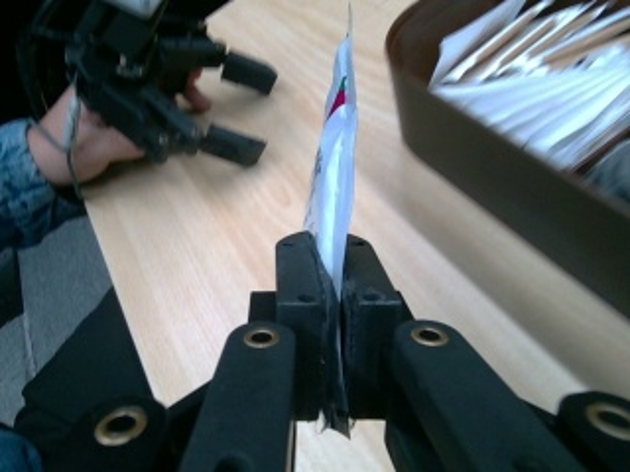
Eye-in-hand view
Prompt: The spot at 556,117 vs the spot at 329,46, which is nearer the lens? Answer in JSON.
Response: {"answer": "spot at 556,117"}

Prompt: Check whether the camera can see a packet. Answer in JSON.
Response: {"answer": true}

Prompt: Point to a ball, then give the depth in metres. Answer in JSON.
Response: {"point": null, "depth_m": null}

